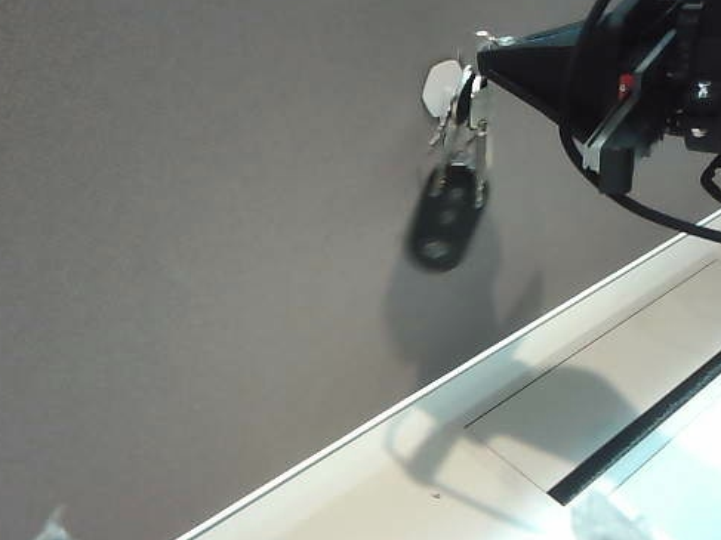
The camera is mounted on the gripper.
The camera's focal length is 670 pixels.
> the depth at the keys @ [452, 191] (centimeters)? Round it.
42
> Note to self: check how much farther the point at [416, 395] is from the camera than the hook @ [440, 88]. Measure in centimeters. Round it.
13
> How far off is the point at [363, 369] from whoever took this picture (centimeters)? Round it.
45
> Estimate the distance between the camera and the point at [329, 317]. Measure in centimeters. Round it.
41
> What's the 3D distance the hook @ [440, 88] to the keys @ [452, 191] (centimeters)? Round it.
7
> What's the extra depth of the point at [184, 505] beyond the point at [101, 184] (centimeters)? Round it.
11
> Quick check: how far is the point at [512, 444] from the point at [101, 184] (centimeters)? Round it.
34
